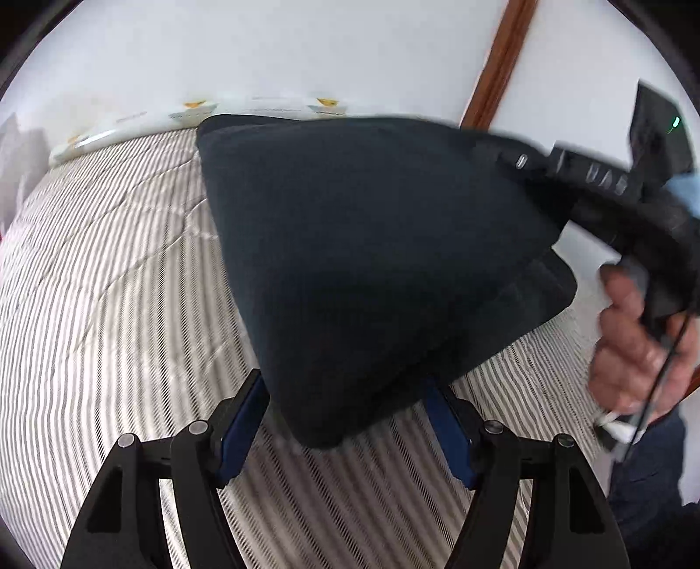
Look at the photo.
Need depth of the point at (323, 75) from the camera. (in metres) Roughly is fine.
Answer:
Maybe 0.37 m.
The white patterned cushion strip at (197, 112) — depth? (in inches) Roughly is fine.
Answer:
It's 13 in away.
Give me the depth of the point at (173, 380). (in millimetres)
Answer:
Maybe 132 mm.
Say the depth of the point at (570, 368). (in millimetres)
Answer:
I'd estimate 222 mm.
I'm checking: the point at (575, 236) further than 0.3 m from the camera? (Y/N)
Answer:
Y.
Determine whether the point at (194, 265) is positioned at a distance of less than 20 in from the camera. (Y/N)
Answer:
Y.
